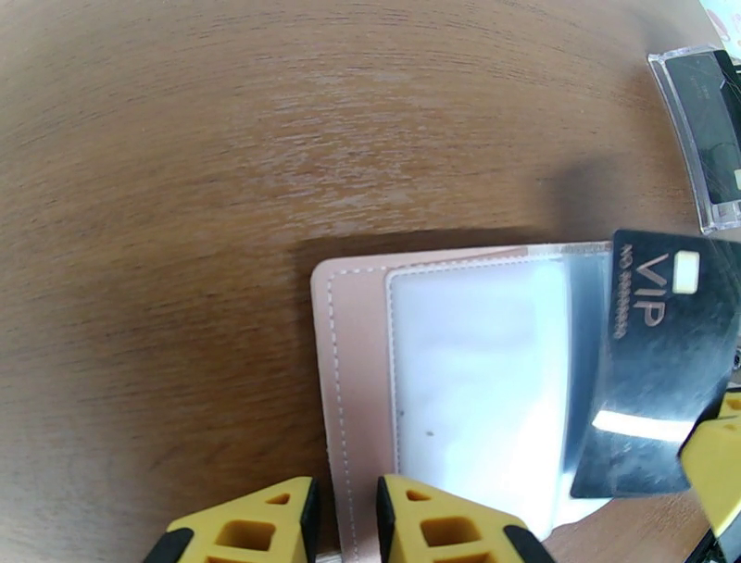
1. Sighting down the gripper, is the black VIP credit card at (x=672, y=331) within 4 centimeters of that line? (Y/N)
N
